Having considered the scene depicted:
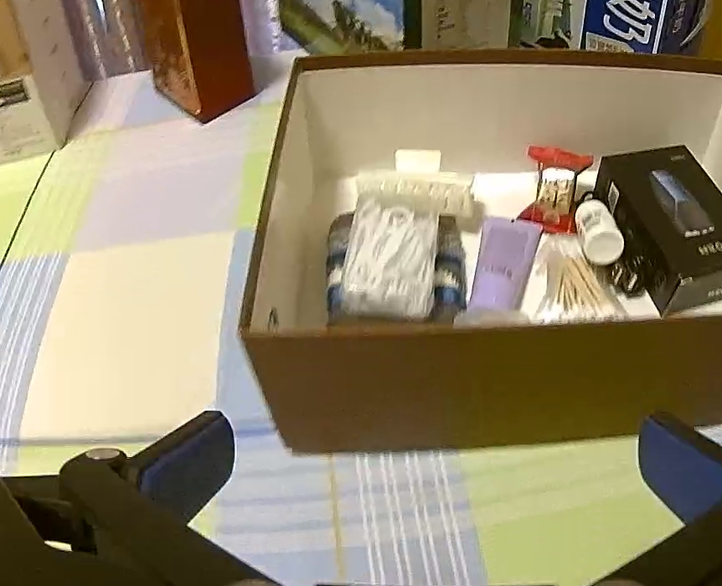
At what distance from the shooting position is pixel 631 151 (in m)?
0.47

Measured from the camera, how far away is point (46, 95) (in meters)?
0.54

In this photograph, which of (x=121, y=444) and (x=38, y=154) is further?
(x=38, y=154)

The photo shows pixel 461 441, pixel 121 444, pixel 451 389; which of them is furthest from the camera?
pixel 121 444

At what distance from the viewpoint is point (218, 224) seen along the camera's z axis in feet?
1.60

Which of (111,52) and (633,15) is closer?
(633,15)

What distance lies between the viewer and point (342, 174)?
50.2 centimetres

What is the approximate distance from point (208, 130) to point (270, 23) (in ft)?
3.15

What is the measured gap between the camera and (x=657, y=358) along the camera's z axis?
0.28m

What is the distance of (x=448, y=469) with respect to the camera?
348 mm

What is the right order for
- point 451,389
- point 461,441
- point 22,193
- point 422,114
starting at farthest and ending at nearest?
point 22,193, point 422,114, point 461,441, point 451,389

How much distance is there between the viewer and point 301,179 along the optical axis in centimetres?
43.8

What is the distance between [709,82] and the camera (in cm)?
41.2

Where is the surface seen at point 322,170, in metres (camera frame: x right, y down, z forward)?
(-0.033, -0.099, 0.500)

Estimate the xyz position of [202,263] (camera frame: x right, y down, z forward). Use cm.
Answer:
(-12.1, -2.2, 46.4)

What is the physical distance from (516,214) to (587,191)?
6.3 cm

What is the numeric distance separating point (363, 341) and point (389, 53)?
9.51 inches

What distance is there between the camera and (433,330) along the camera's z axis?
262 millimetres

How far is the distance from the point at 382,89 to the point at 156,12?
24.8cm

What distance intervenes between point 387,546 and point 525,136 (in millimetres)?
320

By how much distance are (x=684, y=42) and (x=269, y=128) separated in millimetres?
406

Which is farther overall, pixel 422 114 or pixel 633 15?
pixel 633 15

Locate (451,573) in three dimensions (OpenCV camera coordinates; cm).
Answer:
(4.4, 15.0, 30.6)
